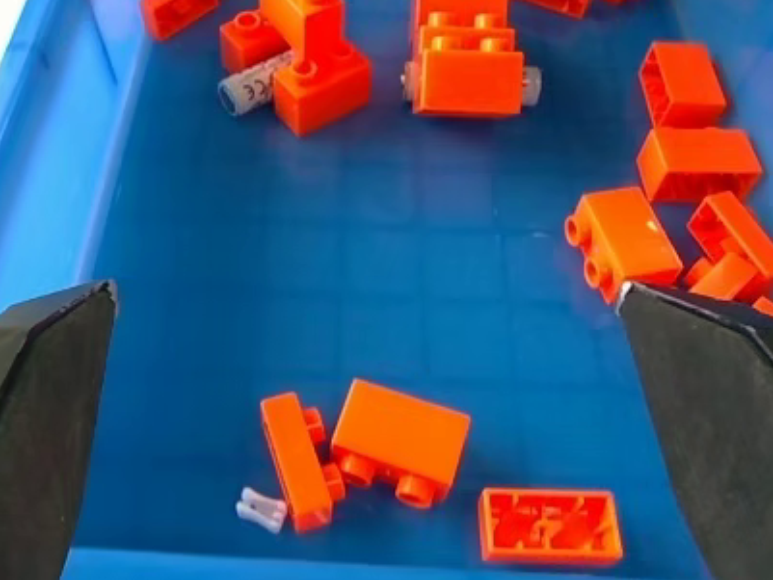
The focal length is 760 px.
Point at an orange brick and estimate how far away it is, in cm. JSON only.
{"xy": [403, 440], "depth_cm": 17.7}
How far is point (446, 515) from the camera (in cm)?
18.0
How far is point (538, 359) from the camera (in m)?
0.20
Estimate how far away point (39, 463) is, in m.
0.07
